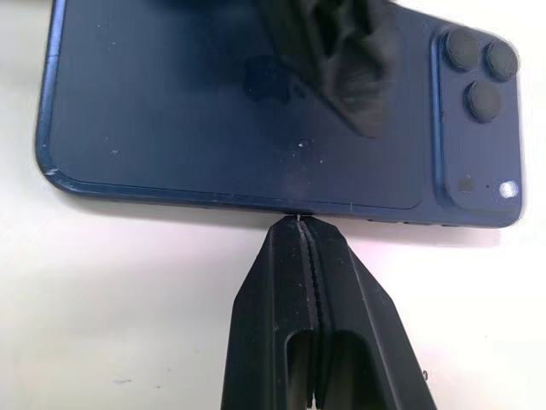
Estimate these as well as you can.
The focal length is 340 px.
| farther object (the spot at pixel 434,41 | the spot at pixel 289,170) | the spot at pixel 434,41 |
| d(the spot at pixel 181,137, the spot at pixel 169,103) | 1 centimeter |
| the spot at pixel 181,137 observed depth | 9 centimeters |
| the spot at pixel 266,81 → the spot at pixel 434,41 length | 7 centimeters |
| the spot at pixel 289,170 distance from the spot at pixel 43,87 | 7 centimeters |
| camera depth of the spot at pixel 169,103 | 9 centimeters |
